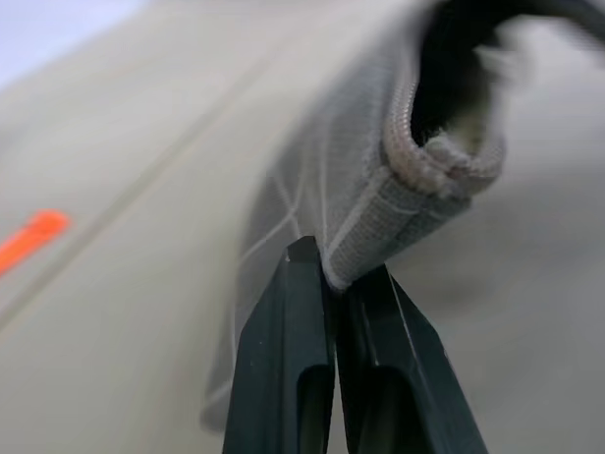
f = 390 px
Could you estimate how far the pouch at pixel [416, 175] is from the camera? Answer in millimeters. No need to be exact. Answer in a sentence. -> In this image, the depth of the pouch at pixel [416, 175] is roughly 56 millimeters.
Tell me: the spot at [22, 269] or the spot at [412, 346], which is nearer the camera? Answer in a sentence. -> Of the two, the spot at [22, 269] and the spot at [412, 346], the one nearest the camera is the spot at [412, 346].
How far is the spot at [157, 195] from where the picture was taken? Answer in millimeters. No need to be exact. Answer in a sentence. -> The range from the camera to the spot at [157, 195] is 284 millimeters.
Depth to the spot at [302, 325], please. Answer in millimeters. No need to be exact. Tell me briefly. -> The camera depth at the spot at [302, 325] is 62 millimeters.
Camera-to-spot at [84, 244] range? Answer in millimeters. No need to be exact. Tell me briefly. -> The camera depth at the spot at [84, 244] is 261 millimeters.
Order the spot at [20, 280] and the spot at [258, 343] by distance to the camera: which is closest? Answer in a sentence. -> Between the spot at [20, 280] and the spot at [258, 343], the one closer to the camera is the spot at [258, 343].
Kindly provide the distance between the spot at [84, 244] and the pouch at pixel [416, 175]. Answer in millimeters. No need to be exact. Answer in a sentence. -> The estimated distance from the pouch at pixel [416, 175] to the spot at [84, 244] is 263 millimeters.
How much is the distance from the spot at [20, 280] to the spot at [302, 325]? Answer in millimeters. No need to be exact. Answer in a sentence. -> The spot at [20, 280] and the spot at [302, 325] sit about 262 millimeters from each other.
